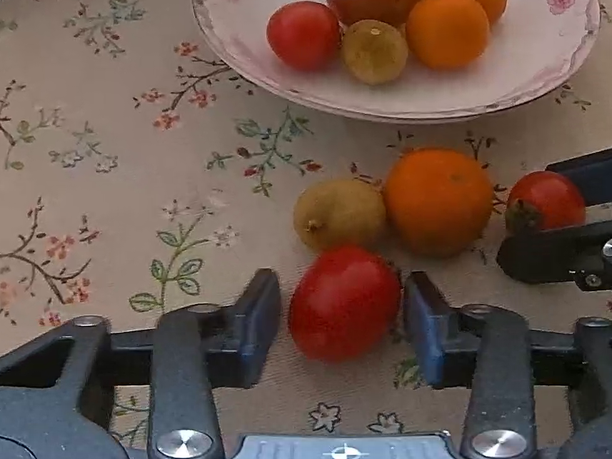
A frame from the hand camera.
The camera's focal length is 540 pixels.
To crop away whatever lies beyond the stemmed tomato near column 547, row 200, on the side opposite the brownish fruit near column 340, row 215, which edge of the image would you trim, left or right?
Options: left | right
right
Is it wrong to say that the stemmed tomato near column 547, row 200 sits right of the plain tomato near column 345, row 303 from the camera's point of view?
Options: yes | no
no
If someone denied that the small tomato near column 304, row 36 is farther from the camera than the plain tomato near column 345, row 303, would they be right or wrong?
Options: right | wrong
wrong
